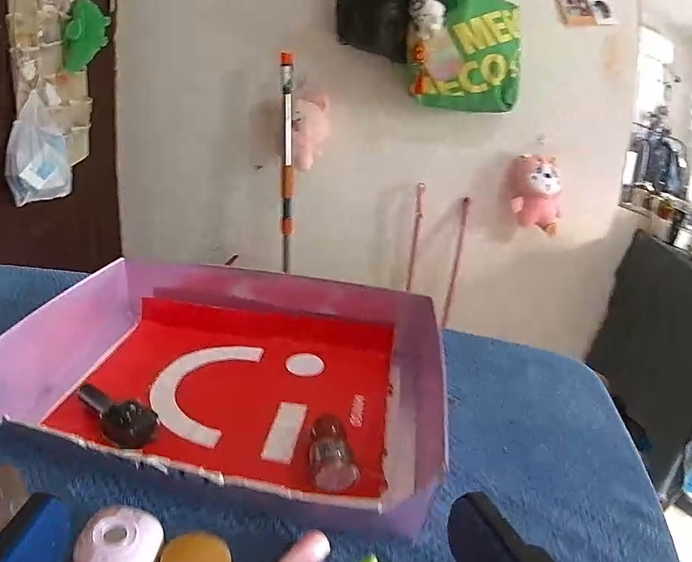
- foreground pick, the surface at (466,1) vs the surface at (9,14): The surface at (9,14).
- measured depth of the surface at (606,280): 148.0 cm.
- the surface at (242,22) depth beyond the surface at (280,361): 89.9 cm.
